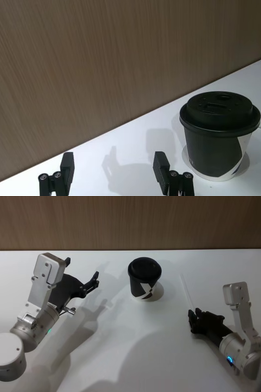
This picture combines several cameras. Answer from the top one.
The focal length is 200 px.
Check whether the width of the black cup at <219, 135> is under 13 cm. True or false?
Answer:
true
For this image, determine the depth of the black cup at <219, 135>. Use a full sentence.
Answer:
Looking through the camera, the black cup at <219, 135> is about 22 cm away.
